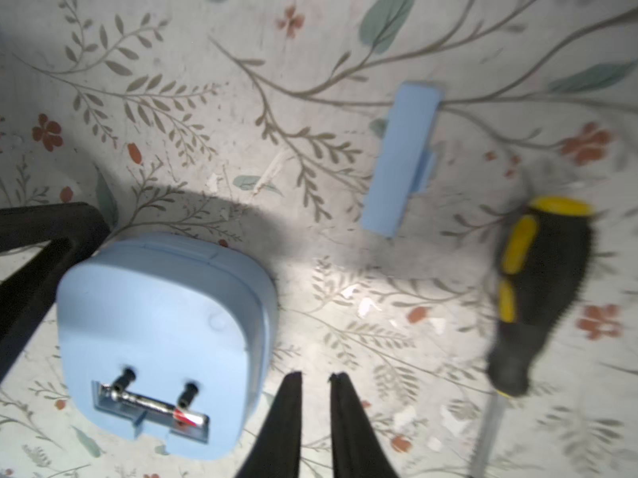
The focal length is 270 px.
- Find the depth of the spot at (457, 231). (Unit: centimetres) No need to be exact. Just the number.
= 12
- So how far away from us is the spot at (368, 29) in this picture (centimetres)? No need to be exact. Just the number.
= 10
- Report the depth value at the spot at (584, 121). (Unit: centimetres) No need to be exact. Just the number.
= 10
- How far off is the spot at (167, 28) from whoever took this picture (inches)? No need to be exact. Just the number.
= 4
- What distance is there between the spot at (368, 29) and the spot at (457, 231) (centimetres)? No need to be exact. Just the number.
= 9
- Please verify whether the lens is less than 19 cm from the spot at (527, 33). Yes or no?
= yes
